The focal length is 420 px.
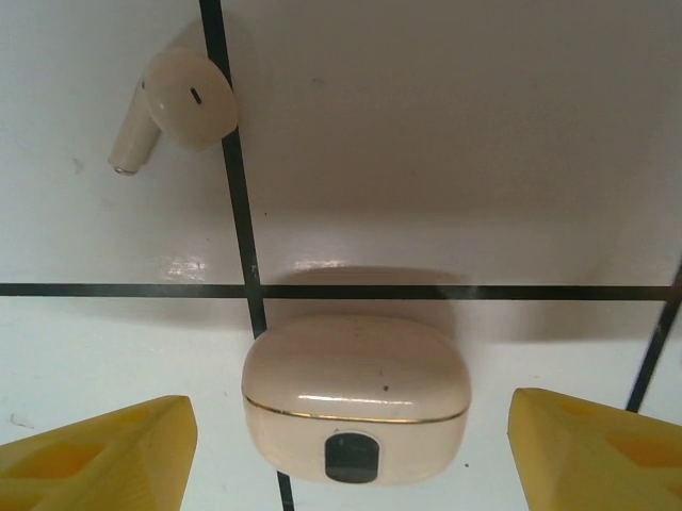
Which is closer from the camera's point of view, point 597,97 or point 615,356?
point 597,97

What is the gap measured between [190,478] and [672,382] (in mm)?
148

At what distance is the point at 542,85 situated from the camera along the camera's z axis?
79 mm

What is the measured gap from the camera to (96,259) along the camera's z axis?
0.104 m

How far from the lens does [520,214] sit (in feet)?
0.297

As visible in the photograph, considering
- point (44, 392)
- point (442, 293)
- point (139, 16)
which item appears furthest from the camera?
point (44, 392)

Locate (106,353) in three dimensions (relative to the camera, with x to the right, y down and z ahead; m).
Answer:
(-0.067, 0.027, 0.118)

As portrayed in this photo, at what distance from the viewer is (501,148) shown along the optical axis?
84mm

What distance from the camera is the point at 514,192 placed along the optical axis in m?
0.088

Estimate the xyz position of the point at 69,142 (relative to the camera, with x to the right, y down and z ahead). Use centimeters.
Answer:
(-5.9, -2.6, 9.0)

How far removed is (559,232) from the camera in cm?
9.2

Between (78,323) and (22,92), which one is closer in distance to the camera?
(22,92)

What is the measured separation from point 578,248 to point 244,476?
122 mm

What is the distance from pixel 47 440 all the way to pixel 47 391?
70 mm

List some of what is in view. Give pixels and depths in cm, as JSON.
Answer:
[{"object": "charging case", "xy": [357, 399], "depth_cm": 8.8}, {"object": "white gridded table", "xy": [480, 139], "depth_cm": 8.4}]

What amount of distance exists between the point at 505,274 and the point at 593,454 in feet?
0.143

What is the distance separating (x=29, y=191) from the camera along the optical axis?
0.096 metres

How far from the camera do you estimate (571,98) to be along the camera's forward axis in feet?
0.260
